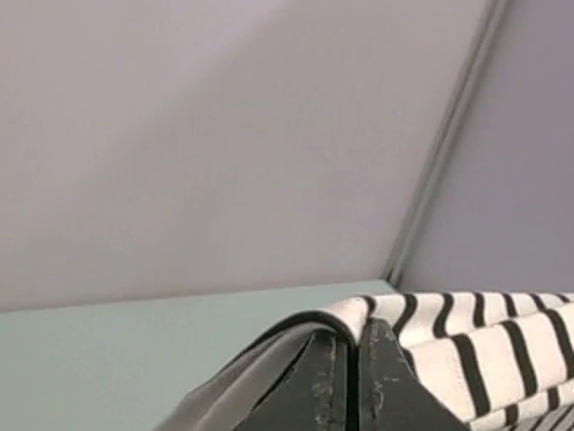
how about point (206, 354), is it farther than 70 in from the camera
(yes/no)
no
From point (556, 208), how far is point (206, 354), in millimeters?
561 mm
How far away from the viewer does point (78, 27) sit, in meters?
0.793 m
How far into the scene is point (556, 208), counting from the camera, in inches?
41.0 in
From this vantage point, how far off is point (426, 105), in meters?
1.149 m
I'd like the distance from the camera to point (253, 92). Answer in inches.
37.6 in
